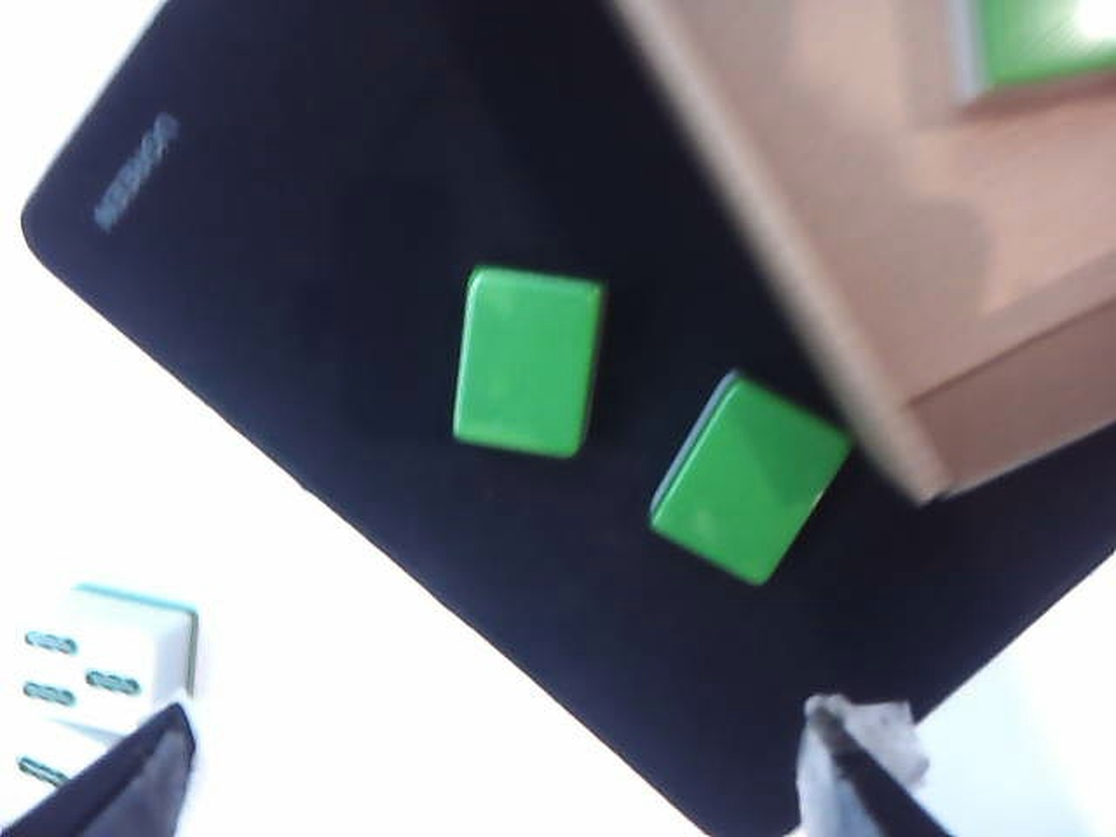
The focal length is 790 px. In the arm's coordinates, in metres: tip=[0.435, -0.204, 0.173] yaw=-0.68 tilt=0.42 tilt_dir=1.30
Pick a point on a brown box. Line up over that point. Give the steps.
Brown box: pixel (935, 234)
Going straight down, the gripper lands at: (620, 501)
Offset right in the picture: about 0.077 m
Offset up in the picture: about 0.075 m
Picture right, in the arm's axes = (cos(yaw), sin(yaw)) = (cos(-0.68), sin(-0.68)) = (0.778, -0.629)
Picture up, in the arm's axes = (-sin(yaw), cos(yaw)) = (0.629, 0.778)
Move = offset right * picture right + offset up * picture up = 0.077 * (0.778, -0.629) + 0.075 * (0.629, 0.778) = (0.107, 0.010) m
Target = tip + move = (0.435, -0.204) + (0.107, 0.010) = (0.542, -0.194) m
Distance to move = sqrt(0.107^2 + 0.010^2) = 0.107 m
Already lined up (within 0.02 m)? 0.107 >= 0.02, so no
